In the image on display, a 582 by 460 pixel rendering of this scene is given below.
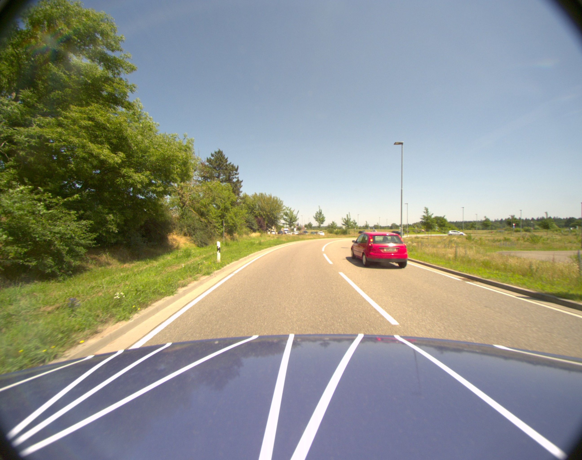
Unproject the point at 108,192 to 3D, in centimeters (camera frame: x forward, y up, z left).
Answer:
(1018, 197, 916)

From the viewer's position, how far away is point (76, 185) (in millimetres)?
10626

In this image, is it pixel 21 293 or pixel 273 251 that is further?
pixel 273 251

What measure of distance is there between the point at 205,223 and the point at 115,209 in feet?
44.6

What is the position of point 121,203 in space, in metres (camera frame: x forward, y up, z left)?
(10.39, 1.46, 8.67)

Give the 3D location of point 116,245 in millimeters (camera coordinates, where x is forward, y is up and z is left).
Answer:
(10163, -649, 8730)

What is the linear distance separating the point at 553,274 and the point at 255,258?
40.2 feet

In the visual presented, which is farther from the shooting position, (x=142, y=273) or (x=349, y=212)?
(x=349, y=212)

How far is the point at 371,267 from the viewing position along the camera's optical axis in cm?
728

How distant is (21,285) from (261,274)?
7.15 metres

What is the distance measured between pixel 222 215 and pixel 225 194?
3.21 meters

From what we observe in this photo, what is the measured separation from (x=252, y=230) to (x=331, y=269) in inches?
1288

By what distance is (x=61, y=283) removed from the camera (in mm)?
6610

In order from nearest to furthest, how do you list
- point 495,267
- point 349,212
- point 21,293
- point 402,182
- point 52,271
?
point 21,293
point 52,271
point 495,267
point 402,182
point 349,212

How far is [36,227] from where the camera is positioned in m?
5.64

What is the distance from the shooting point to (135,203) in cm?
931

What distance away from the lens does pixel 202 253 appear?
13.8 meters

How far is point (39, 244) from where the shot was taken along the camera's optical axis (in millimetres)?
5922

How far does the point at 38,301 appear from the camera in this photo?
5.15 m

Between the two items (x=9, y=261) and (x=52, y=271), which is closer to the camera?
(x=9, y=261)

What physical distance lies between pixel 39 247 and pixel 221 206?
59.1 ft

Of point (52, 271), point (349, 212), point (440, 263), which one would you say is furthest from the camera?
point (349, 212)

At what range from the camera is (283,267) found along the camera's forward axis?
919cm
